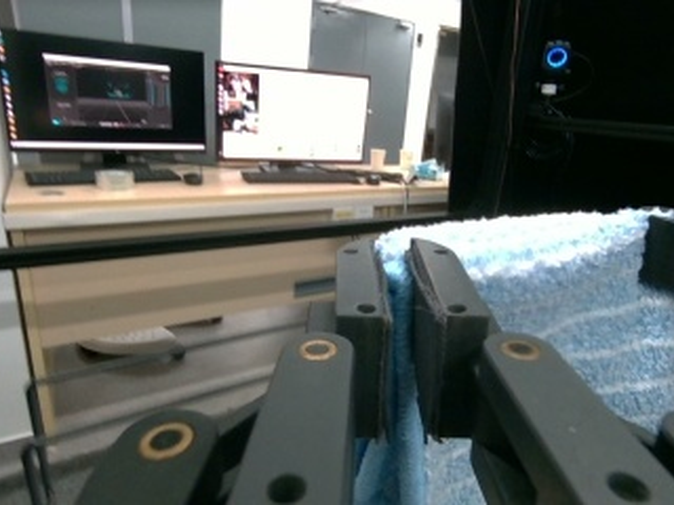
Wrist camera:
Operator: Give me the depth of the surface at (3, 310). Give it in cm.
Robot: 117.0 centimetres
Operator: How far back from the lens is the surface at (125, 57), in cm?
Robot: 148.9 centimetres
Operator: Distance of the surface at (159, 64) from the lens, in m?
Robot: 1.544 metres
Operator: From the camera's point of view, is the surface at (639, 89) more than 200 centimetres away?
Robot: no
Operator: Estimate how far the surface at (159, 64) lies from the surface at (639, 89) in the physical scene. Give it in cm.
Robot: 147.4 centimetres
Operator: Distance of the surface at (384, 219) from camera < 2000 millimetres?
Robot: yes
